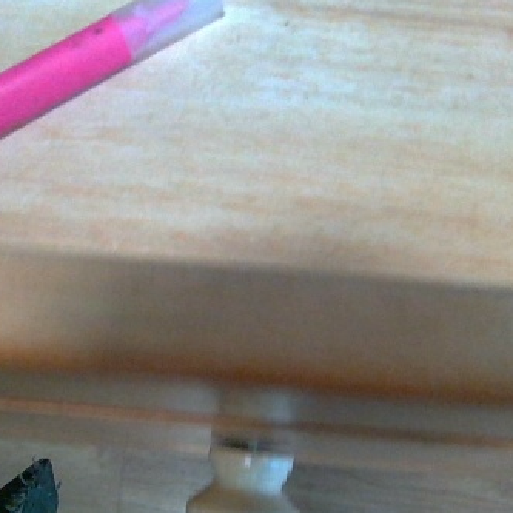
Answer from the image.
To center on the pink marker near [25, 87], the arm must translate left.
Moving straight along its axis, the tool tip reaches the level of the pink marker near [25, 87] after 11.6 cm.
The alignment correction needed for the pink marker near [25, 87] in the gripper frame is 7.4 cm to the left and 4.4 cm up.
